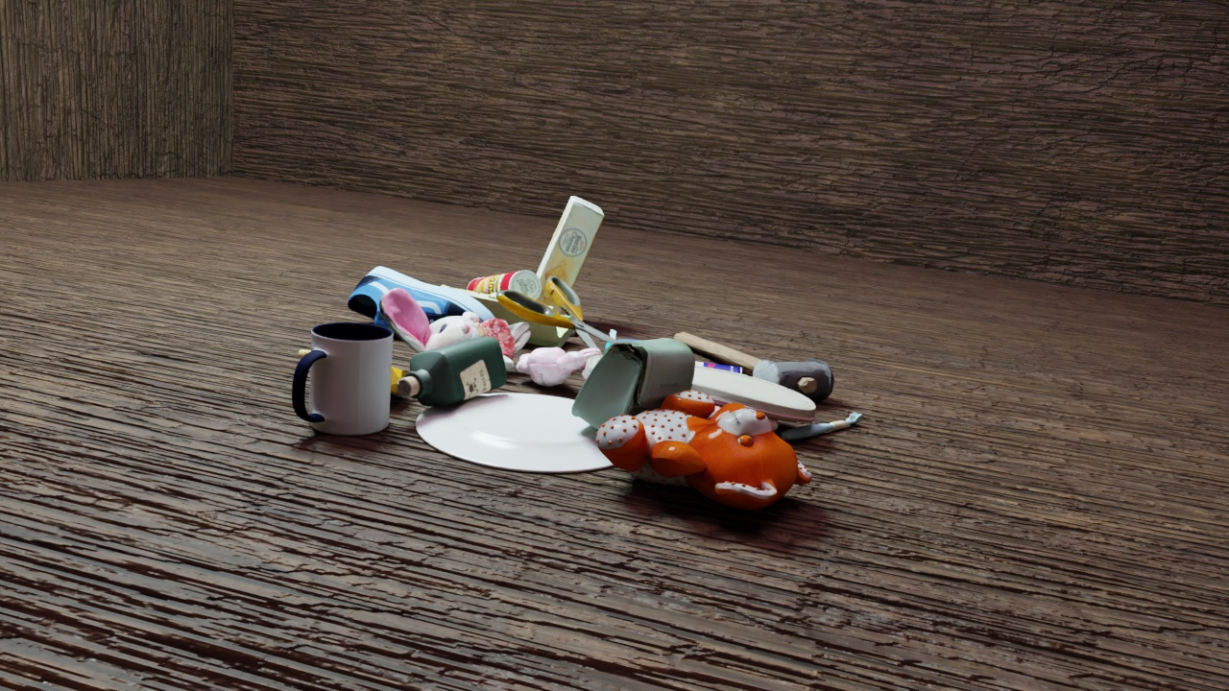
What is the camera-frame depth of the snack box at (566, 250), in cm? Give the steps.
Edge pixels: (589, 201), (545, 301)
True span parallel to the image plane ~ 17.8 cm
Span in the image = sqrt((589 - 545)**2 + (301 - 201)**2) = 109 px
Focal length ~ 880 px
Distance = focal length * true span / span in the image = 880 * 17.8 / 109 = 143.7 cm
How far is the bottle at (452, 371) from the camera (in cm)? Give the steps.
Edge pixels: (397, 388), (504, 360)
True span parallel to the image plane ~ 12.1 cm
Span in the image = sqrt((504 - 397)**2 + (388 - 360)**2) = 111 px
Distance = focal length * true span / span in the image = 880 * 12.1 / 111 = 95.9 cm
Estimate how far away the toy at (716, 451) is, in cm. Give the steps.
Edge pixels: (608, 419), (809, 482)
True span parallel to the image plane ~ 19.3 cm
Span in the image = sqrt((809 - 608)**2 + (482 - 419)**2) = 211 px
Distance = focal length * true span / span in the image = 880 * 19.3 / 211 = 80.5 cm
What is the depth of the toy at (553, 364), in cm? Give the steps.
Edge pixels: (521, 355), (600, 355)
True span parallel to the image plane ~ 9.7 cm
Span in the image = 600 - 521 = 79 px
Distance = focal length * true span / span in the image = 880 * 9.7 / 79 = 108.1 cm
